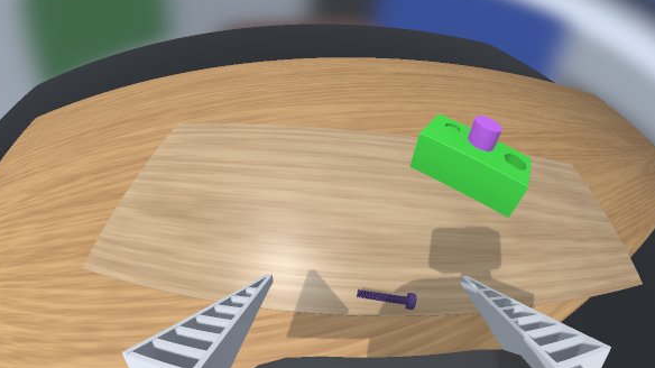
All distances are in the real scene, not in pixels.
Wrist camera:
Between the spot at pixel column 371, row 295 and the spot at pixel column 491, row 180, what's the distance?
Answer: approx. 15.8 cm
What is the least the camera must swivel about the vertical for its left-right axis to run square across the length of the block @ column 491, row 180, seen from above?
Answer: approx. 55 deg
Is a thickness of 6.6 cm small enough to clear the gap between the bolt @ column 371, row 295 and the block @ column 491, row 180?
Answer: yes
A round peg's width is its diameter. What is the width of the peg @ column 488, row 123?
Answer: approx. 3.0 cm
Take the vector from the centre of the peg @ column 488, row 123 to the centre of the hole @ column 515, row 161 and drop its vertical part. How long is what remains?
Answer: approx. 4.1 cm
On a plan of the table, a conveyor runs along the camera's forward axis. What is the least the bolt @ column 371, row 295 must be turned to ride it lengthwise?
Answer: approx. 80 deg
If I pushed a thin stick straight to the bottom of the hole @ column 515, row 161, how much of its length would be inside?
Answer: approx. 1.2 cm
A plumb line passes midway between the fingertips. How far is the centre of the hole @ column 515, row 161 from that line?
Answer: approx. 20.5 cm
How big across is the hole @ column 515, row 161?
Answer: approx. 2.6 cm
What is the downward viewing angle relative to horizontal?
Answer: approx. 42 deg
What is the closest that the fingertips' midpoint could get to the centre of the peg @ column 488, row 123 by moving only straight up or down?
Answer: approx. 20.0 cm
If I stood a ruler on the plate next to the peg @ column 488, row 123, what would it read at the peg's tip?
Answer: approx. 2.3 cm
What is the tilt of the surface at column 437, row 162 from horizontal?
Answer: approx. 90 deg
